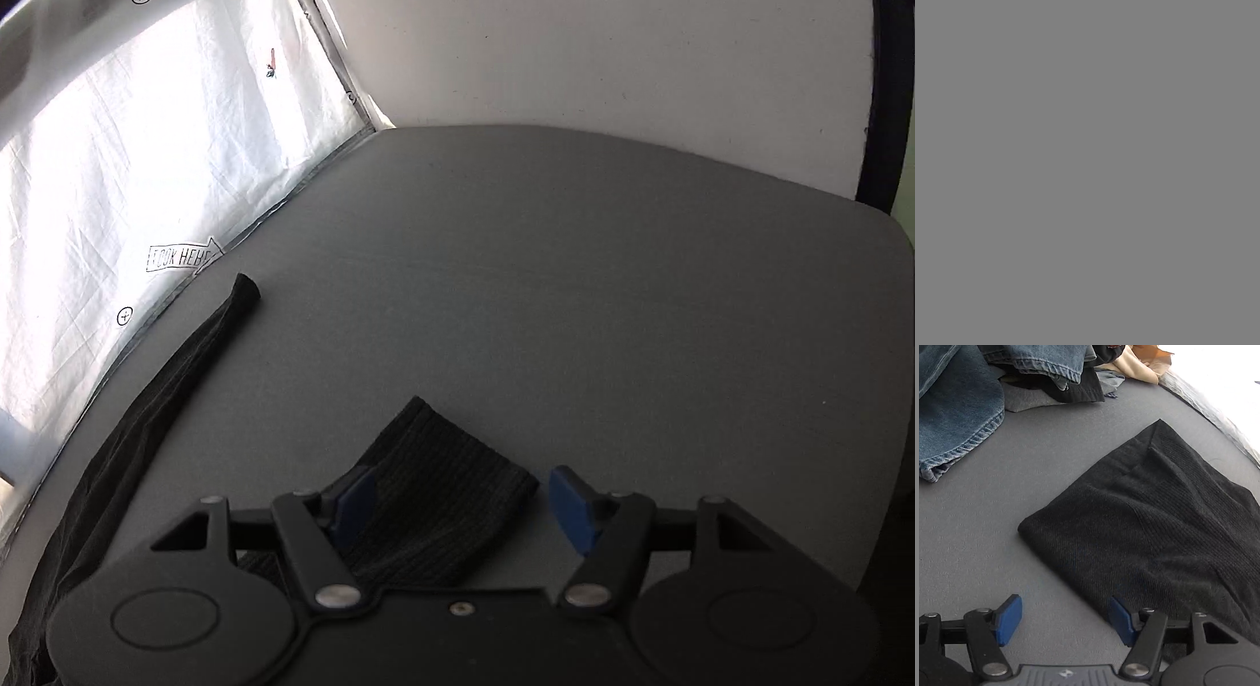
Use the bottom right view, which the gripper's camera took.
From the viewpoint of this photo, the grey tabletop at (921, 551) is 0.161 m away.
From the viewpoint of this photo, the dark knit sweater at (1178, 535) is 0.236 m away.
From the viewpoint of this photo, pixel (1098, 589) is 0.182 m away.
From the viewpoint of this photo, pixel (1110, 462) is 0.277 m away.
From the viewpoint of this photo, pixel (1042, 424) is 0.292 m away.
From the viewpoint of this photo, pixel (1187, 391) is 0.518 m away.
